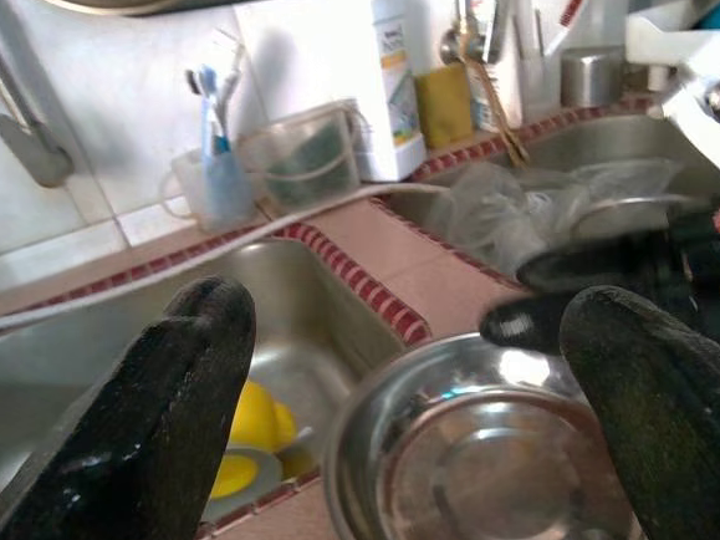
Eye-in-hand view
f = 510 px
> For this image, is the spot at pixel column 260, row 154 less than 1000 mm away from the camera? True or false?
True
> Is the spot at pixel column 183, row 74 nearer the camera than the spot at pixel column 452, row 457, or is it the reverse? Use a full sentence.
In the depth comparison of the spot at pixel column 183, row 74 and the spot at pixel column 452, row 457, the closer one is the spot at pixel column 452, row 457.
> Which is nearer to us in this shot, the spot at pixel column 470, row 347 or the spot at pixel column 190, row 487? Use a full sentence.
In the depth comparison of the spot at pixel column 470, row 347 and the spot at pixel column 190, row 487, the closer one is the spot at pixel column 190, row 487.
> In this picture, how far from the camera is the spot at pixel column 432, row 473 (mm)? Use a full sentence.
The spot at pixel column 432, row 473 has a depth from the camera of 225 mm.
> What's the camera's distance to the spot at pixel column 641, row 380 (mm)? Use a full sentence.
The range from the camera to the spot at pixel column 641, row 380 is 76 mm.
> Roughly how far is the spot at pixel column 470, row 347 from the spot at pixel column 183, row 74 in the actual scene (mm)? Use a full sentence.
Taking depth into account, the spot at pixel column 470, row 347 and the spot at pixel column 183, row 74 are 431 mm apart.
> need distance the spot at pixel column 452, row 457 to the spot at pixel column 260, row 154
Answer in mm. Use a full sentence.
The spot at pixel column 452, row 457 and the spot at pixel column 260, row 154 are 350 mm apart.
